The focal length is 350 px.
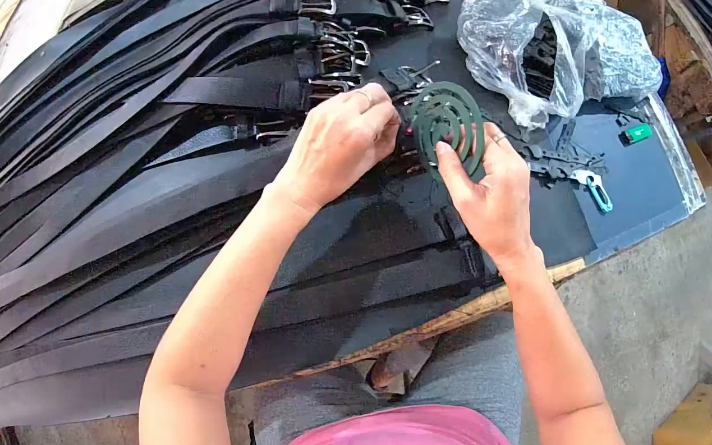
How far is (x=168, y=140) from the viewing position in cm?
38.1

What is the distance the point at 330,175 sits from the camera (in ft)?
0.930

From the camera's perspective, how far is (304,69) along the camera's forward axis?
36.9cm

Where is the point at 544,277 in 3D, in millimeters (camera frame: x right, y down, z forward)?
(169, 48, 276)

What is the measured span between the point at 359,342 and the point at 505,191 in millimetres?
217

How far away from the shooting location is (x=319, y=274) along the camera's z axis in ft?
1.198

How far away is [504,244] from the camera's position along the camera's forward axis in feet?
0.875

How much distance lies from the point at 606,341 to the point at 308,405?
1.303m

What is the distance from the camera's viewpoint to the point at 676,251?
1.182 metres

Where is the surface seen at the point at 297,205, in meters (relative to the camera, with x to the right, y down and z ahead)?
(-0.049, -0.015, 0.285)

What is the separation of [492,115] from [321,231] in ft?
0.865

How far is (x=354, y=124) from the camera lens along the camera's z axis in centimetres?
26.4

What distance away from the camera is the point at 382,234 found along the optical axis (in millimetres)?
372

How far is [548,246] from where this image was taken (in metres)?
0.375

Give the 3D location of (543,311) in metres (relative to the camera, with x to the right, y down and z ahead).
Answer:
(0.165, 0.078, 0.267)

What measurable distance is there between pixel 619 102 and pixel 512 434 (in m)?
0.562
